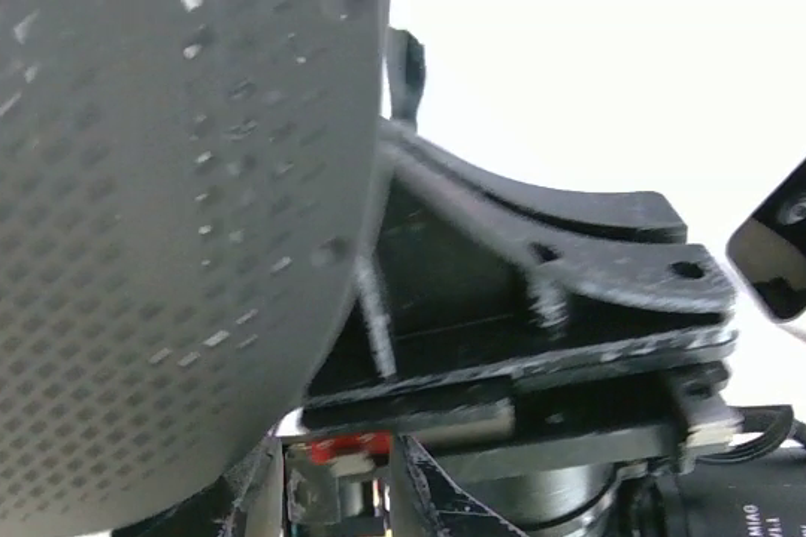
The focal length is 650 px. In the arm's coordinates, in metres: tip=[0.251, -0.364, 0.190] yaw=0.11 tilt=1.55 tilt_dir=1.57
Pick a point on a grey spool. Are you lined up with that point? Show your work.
Grey spool: pixel (0, 351)
Going straight down, the gripper lands at: (334, 442)
Error right in the image ≈ -0.066 m
Error up in the image ≈ -0.013 m (measured parallel to the ground, though from here the point appears above the landing spot)
Image right, in the arm's axes = (cos(yaw), sin(yaw)) = (cos(0.11), sin(0.11)) = (0.994, 0.110)
Image up, in the arm's axes = (-sin(yaw), cos(yaw)) = (-0.110, 0.994)
Move = error right × image right + error up × image up = -0.066 × (0.994, 0.110) + (-0.013) × (-0.110, 0.994) = (-0.064, -0.020) m
Goal = tip + move = (0.251, -0.364) + (-0.064, -0.020) = (0.187, -0.384) m
Distance to move = √((-0.064)² + (-0.020)²) = 0.067 m
Lined up (within 0.02 m)? 0.067 ≥ 0.02, so no
